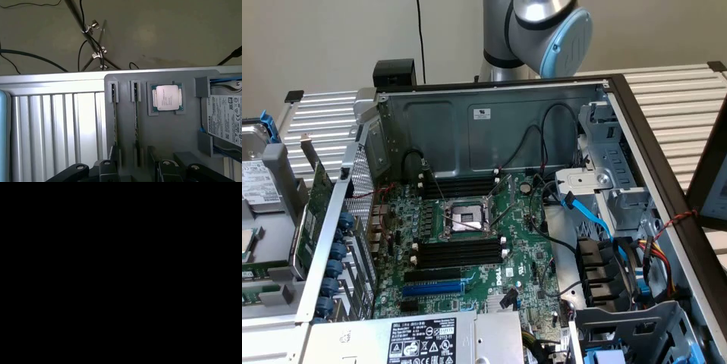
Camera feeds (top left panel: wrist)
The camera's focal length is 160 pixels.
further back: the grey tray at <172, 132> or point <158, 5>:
point <158, 5>
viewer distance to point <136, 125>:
26.4 cm
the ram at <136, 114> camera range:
26.2 cm
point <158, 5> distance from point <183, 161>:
119.6 cm
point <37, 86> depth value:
27.3 cm
